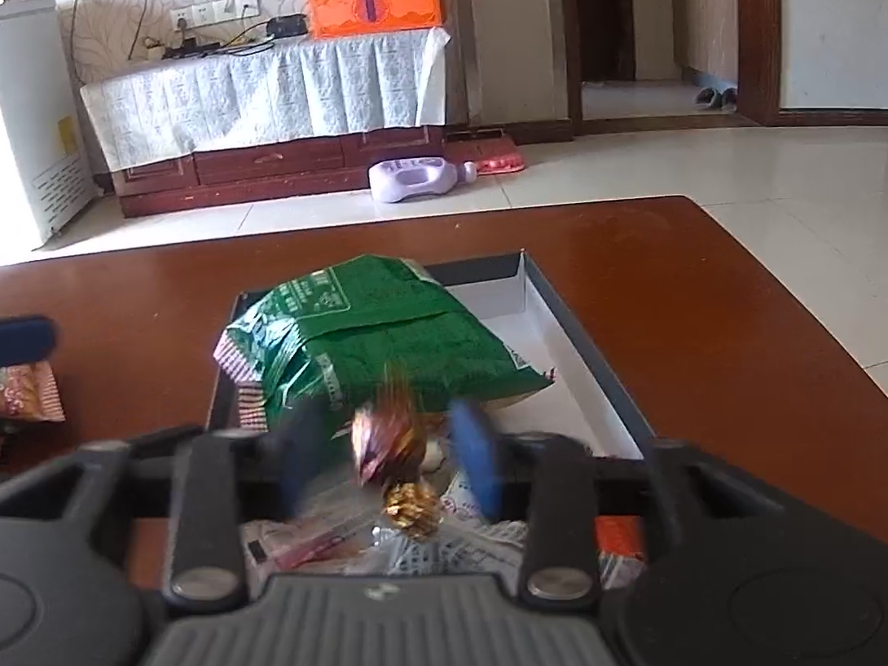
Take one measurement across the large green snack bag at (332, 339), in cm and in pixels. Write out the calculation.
Real size ≈ 11.9 cm
Edge pixels: (228, 348), (486, 327)
Size in the image = √((486 - 228)² + (348 - 327)²) = 259 px
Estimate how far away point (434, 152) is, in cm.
191.7
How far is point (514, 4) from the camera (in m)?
2.055
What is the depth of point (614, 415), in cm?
23.3
